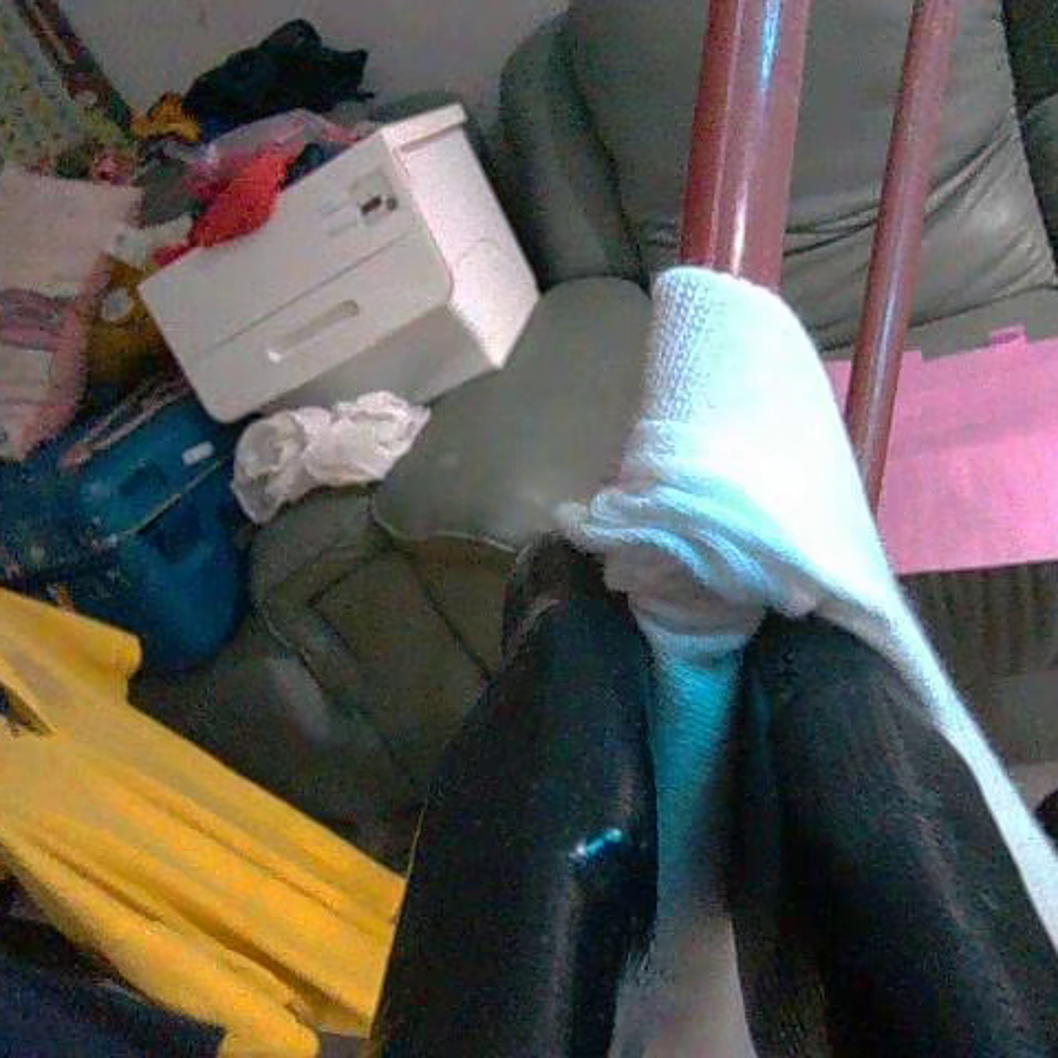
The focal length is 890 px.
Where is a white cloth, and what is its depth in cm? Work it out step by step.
Pixel: (303, 450)
Endpoints: (234, 480), (427, 410)
Size in the image = √((427 − 234)² + (480 − 410)²) = 205 px
Actual size ≈ 24.5 cm
Depth = focal length × actual size / size in the image = 890 × 24.5 / 205 = 106.4 cm
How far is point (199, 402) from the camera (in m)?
1.123
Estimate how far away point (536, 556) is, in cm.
8.7
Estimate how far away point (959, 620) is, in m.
0.806
